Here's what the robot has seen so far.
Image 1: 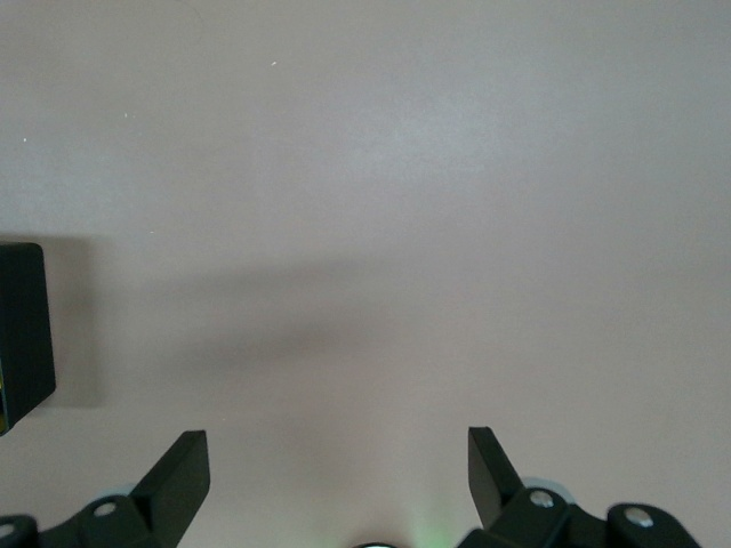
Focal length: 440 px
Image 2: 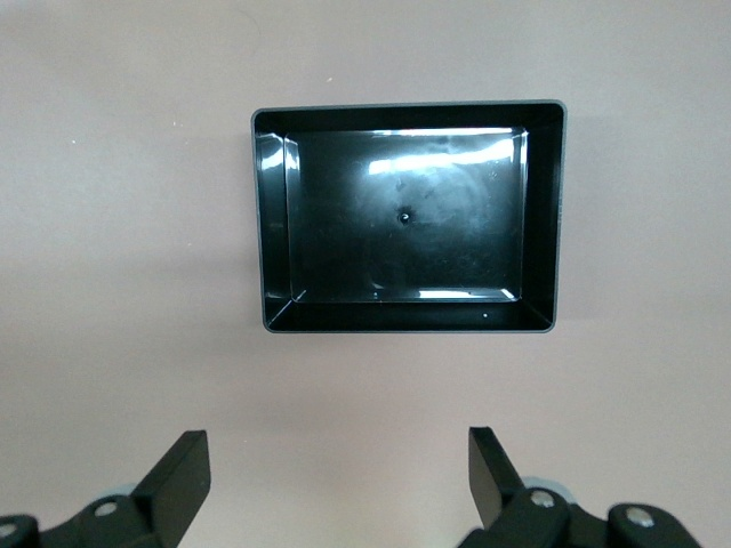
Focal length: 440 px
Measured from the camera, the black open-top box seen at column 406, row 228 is 56.4 cm away.
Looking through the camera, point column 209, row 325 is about 60.7 cm away.
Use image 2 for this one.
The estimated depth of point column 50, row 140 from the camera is 57.5 cm.
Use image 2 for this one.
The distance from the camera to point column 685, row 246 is 54.4 cm.
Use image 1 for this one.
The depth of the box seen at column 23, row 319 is 55.8 cm.
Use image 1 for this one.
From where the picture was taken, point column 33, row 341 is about 58.1 cm away.
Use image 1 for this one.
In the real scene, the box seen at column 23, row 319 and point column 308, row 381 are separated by 37.8 cm, point to point.
